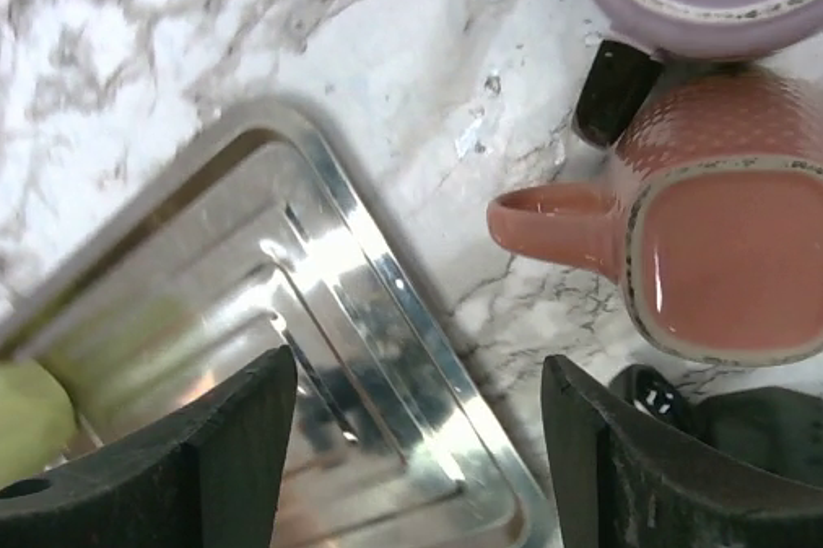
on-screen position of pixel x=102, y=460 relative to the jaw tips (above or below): below
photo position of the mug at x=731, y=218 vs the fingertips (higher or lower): higher
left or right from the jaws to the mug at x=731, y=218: right
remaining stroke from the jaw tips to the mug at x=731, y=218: 1.0 inches
